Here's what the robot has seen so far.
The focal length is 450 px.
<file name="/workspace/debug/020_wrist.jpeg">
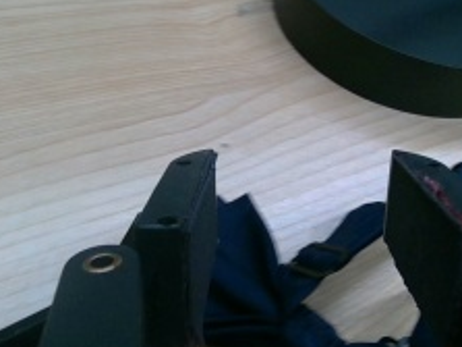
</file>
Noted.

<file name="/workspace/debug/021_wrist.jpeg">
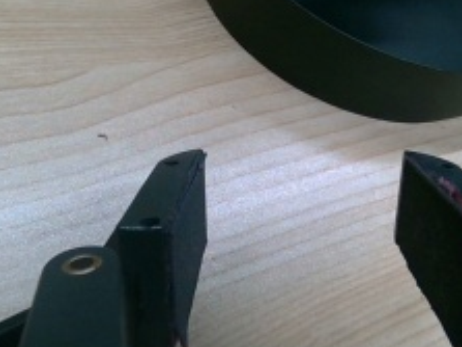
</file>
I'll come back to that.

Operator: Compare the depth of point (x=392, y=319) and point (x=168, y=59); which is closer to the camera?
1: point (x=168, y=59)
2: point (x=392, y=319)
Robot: 2
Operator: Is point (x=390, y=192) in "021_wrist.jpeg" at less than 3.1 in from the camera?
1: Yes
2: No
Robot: 2
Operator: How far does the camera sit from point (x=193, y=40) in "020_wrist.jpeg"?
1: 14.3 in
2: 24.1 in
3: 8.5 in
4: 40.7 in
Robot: 3
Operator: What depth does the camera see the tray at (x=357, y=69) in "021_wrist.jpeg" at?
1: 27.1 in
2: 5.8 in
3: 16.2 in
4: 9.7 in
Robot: 2
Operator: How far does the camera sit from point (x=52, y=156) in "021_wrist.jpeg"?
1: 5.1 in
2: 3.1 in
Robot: 1
